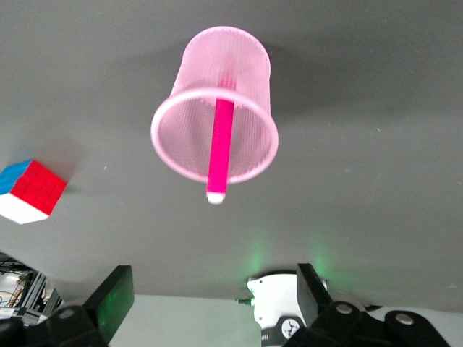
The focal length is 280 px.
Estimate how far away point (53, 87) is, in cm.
28.7
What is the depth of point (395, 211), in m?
0.417
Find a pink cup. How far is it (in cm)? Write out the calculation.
Pixel: (184, 163)
Opposite edges: (193, 179), (259, 41)
Apparent span = sqrt((259 - 193)**2 + (179 - 41)**2) = 153 px
Real span ~ 12.8 cm
Distance = focal length * real span / apparent span = 280 * 12.8 / 153 = 23.4 cm
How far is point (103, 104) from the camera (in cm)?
29.9
